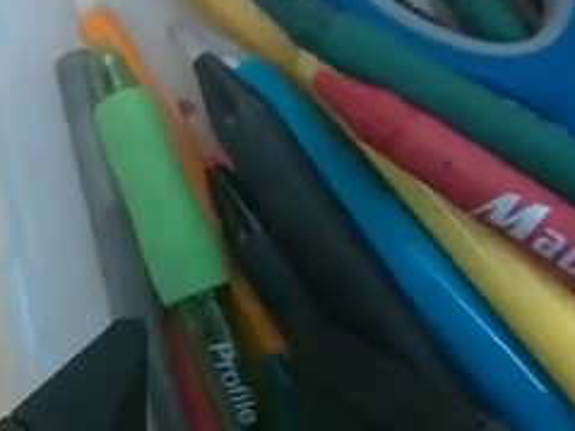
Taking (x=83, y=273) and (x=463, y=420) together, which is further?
(x=83, y=273)

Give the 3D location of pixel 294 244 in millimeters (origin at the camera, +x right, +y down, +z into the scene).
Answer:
(0, 4, 115)

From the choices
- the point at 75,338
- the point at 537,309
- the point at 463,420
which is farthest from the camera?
the point at 75,338

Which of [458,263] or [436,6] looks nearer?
[458,263]

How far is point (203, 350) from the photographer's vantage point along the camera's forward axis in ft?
0.378

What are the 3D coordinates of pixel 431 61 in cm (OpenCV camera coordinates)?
(1.9, -2.1, 11.2)

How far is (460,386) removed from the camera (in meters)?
0.105

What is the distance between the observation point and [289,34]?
0.119m

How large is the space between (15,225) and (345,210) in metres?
0.065

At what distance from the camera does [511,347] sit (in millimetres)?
105

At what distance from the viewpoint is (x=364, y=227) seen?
0.113 metres

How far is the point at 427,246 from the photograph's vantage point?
4.36 inches

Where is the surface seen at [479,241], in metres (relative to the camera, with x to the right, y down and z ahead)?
(0.024, 0.003, 0.108)

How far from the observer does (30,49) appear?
148 millimetres

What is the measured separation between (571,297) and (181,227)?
0.053 m

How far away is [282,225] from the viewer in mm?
115

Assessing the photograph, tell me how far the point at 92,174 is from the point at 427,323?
0.064 meters

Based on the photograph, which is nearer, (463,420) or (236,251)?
(463,420)

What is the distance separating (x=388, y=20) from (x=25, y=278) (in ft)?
0.254

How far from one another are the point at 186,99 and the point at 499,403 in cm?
7.1

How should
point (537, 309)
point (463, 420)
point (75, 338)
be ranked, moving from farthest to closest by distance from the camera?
point (75, 338) > point (537, 309) > point (463, 420)

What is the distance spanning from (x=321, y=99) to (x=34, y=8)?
0.224 ft

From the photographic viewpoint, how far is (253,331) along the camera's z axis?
0.382ft
